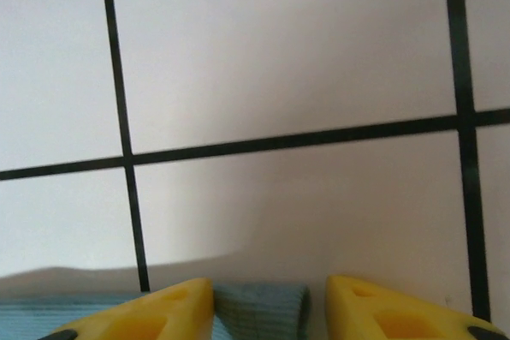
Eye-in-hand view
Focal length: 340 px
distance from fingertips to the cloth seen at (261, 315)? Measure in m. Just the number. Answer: 0.006
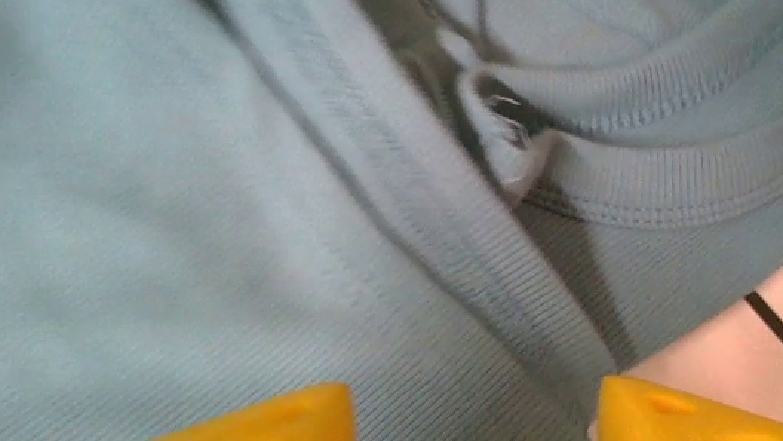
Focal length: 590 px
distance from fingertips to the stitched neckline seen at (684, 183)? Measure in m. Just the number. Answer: 0.096
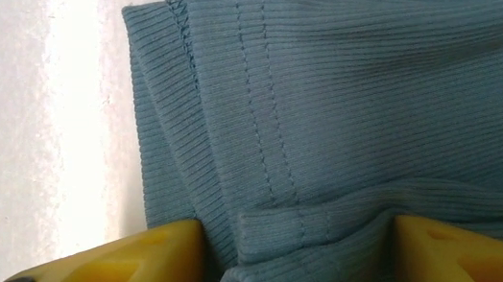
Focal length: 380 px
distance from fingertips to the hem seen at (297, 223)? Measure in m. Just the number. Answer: 0.015
